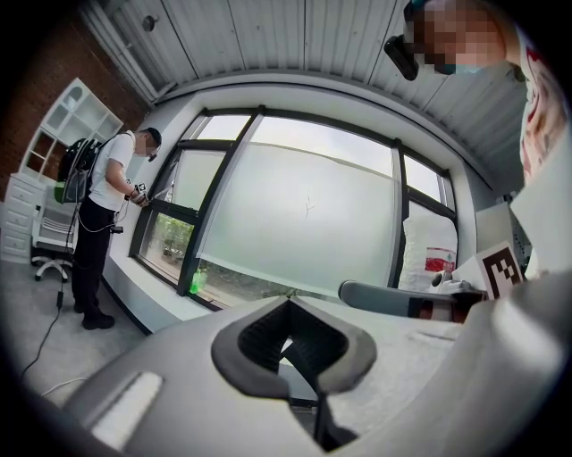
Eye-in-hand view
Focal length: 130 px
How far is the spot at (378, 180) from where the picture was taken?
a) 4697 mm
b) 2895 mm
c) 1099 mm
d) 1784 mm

c

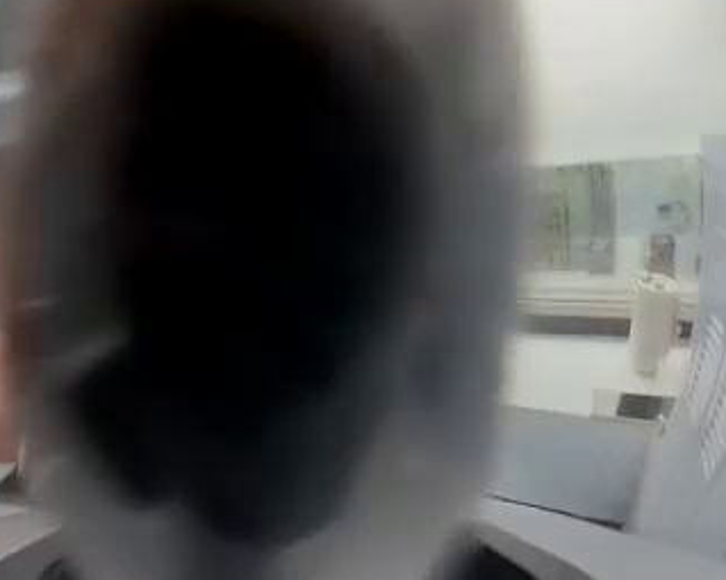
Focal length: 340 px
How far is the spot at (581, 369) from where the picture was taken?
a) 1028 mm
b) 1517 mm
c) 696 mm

c

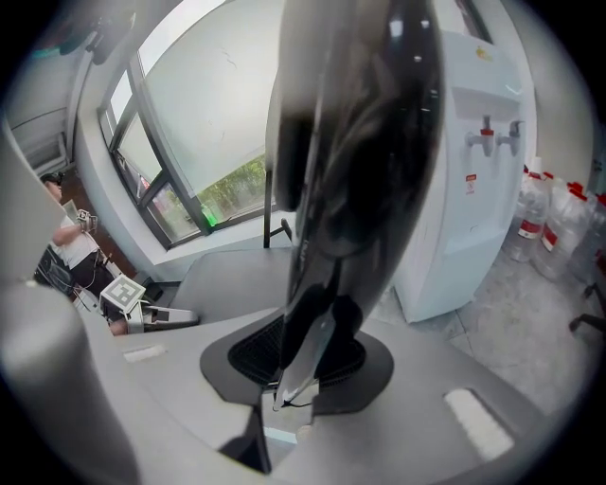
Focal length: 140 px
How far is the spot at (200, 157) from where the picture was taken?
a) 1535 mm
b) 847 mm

b

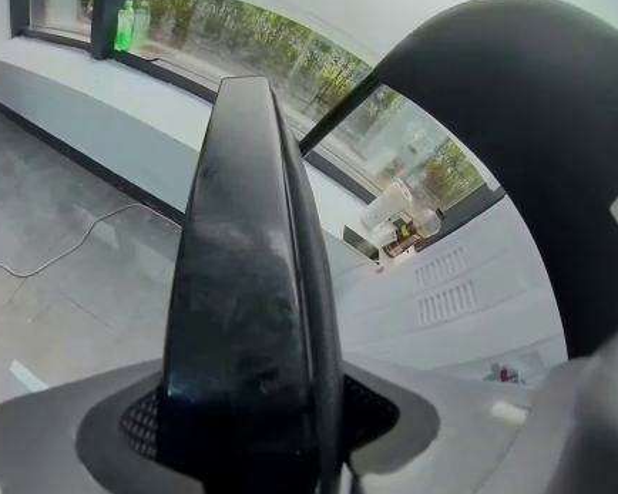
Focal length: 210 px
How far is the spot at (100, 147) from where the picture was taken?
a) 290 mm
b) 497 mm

b

